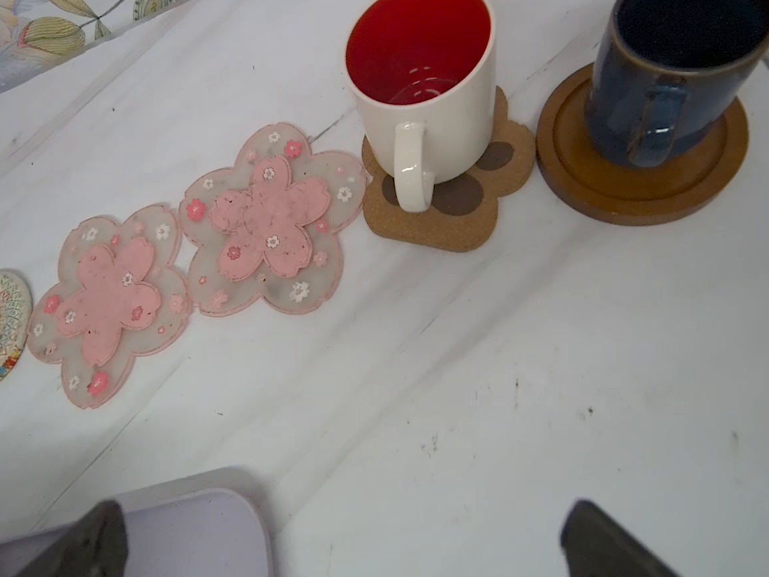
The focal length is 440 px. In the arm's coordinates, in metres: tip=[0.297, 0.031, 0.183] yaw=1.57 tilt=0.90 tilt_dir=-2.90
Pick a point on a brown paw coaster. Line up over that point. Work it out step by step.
Brown paw coaster: pixel (456, 224)
Spot straight below the gripper: (425, 490)
Offset right in the picture ~ 0.032 m
Offset up in the picture ~ 0.147 m
Picture right, in the arm's axes = (cos(yaw), sin(yaw)) = (cos(1.57), sin(1.57)) = (0.001, 1.000)
Picture up, in the arm's axes = (-sin(yaw), cos(yaw)) = (-1.000, 0.001)
Move = offset right * picture right + offset up * picture up = 0.032 * (0.001, 1.000) + 0.147 * (-1.000, 0.001) = (-0.147, 0.032) m
Target = tip + move = (0.297, 0.031) + (-0.147, 0.032) = (0.150, 0.063) m
Distance to move = sqrt((-0.147)**2 + 0.032**2) = 0.150 m
Lined up to begin with (within 0.02 m)? 0.150 >= 0.02, so no
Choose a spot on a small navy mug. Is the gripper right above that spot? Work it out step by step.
Small navy mug: pixel (694, 22)
Spot straight below the gripper: (425, 490)
Offset right in the picture ~ 0.157 m
Offset up in the picture ~ 0.202 m
Picture right, in the arm's axes = (cos(yaw), sin(yaw)) = (cos(1.57), sin(1.57)) = (0.001, 1.000)
Picture up, in the arm's axes = (-sin(yaw), cos(yaw)) = (-1.000, 0.001)
Move = offset right * picture right + offset up * picture up = 0.157 * (0.001, 1.000) + 0.202 * (-1.000, 0.001) = (-0.202, 0.157) m
Target = tip + move = (0.297, 0.031) + (-0.202, 0.157) = (0.095, 0.188) m
Distance to move = sqrt((-0.202)**2 + 0.157**2) = 0.256 m
Lined up (within 0.02 m)? 0.256 >= 0.02, so no
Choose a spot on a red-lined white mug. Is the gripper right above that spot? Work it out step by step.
Red-lined white mug: pixel (420, 67)
Spot straight below the gripper: (425, 490)
Offset right in the picture ~ 0.021 m
Offset up in the picture ~ 0.239 m
Picture right, in the arm's axes = (cos(yaw), sin(yaw)) = (cos(1.57), sin(1.57)) = (0.001, 1.000)
Picture up, in the arm's axes = (-sin(yaw), cos(yaw)) = (-1.000, 0.001)
Move = offset right * picture right + offset up * picture up = 0.021 * (0.001, 1.000) + 0.239 * (-1.000, 0.001) = (-0.239, 0.021) m
Target = tip + move = (0.297, 0.031) + (-0.239, 0.021) = (0.058, 0.052) m
Distance to move = sqrt((-0.239)**2 + 0.021**2) = 0.240 m
Lined up (within 0.02 m)? 0.240 >= 0.02, so no
